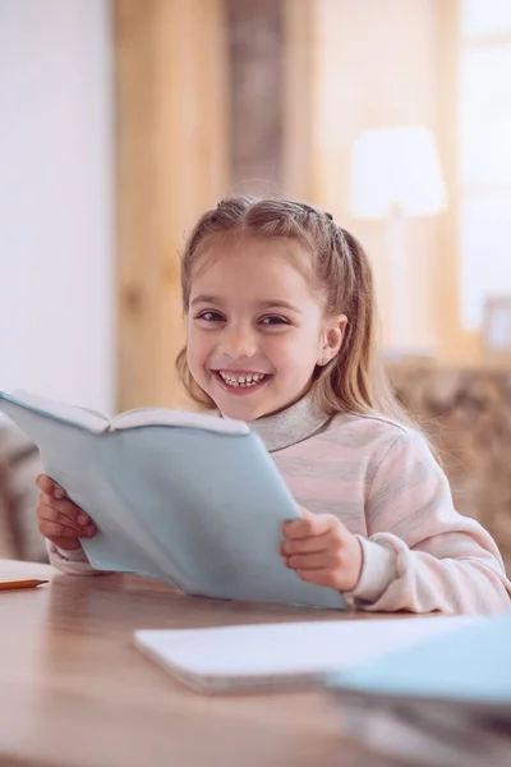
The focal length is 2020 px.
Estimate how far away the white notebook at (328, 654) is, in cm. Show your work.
Edges: (133, 641), (482, 621)
Real size ≈ 20.8 cm
Size in pixels = √((482 - 133)² + (641 - 621)²) = 350 px
Depth = focal length × real size / size in pixels = 2020 × 20.8 / 350 = 120.0 cm
